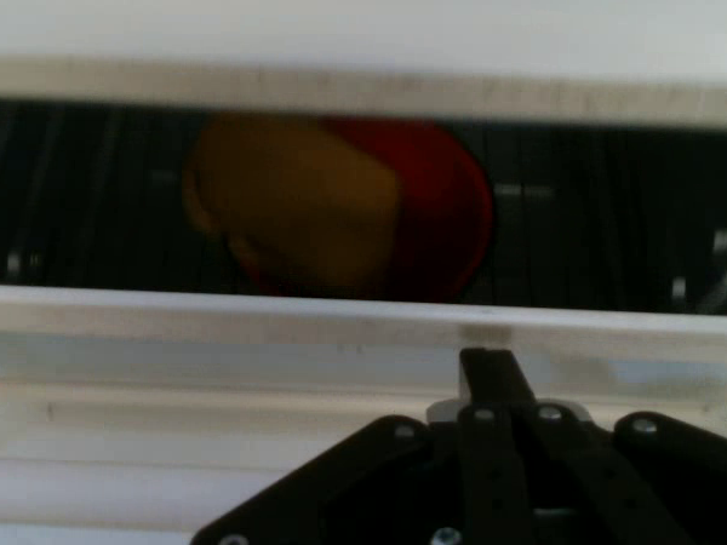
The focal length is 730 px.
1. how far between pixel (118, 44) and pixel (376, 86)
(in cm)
About 7.0 cm.
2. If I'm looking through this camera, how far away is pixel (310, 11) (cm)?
About 20.4 cm.
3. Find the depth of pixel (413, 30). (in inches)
About 7.9 in.
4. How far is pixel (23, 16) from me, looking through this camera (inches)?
About 7.8 in.
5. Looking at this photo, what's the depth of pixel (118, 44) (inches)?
About 7.7 in.
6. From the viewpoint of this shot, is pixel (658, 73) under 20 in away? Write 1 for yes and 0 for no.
1
